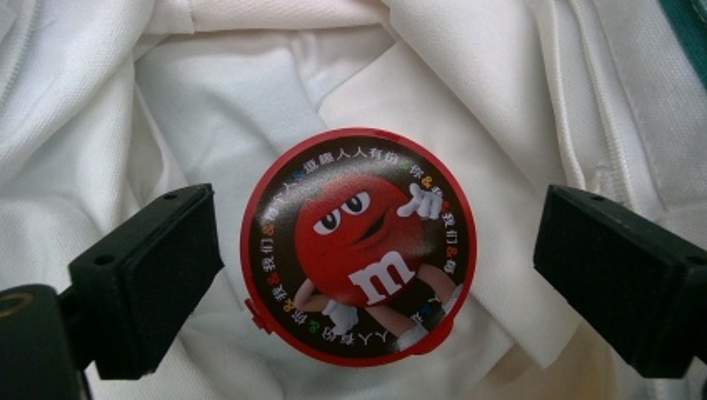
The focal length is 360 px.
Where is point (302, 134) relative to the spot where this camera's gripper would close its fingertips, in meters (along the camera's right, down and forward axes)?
(-0.034, -0.033, 0.061)

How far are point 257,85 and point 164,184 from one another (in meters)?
0.063

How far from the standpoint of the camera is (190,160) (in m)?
0.173

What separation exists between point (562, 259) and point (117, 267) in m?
0.095

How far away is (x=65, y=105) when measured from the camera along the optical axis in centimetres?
12.0

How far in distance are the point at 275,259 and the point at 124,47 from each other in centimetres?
10.2

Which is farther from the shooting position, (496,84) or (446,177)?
(496,84)

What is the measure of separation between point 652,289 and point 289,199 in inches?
3.10

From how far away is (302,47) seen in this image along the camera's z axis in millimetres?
182

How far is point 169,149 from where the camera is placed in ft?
0.531

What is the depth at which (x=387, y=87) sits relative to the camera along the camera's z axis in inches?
7.06

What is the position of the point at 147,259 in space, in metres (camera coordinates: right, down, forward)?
(-0.038, 0.011, 0.067)

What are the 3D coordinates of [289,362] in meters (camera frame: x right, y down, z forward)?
(-0.026, 0.065, 0.144)

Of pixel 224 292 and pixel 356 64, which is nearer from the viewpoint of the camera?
pixel 224 292

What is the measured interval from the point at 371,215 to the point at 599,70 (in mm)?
100

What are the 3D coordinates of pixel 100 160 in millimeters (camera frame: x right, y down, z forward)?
(-91, -14, 129)

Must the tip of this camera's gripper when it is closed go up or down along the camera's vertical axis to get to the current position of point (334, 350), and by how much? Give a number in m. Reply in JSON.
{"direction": "down", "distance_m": 0.037}

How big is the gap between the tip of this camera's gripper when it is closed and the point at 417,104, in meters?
0.084

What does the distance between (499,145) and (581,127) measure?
40 mm

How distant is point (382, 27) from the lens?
0.595ft

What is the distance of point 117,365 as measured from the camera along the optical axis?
0.213ft

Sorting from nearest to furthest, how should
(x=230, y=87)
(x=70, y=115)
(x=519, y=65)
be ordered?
(x=70, y=115), (x=519, y=65), (x=230, y=87)

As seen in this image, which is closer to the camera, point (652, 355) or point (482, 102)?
point (652, 355)

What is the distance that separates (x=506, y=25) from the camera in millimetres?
151

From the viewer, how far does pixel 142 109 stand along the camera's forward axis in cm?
16.5

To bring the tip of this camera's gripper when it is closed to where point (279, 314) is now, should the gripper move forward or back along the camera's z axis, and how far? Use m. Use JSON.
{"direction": "back", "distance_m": 0.019}

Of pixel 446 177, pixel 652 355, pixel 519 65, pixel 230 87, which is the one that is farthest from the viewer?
pixel 230 87
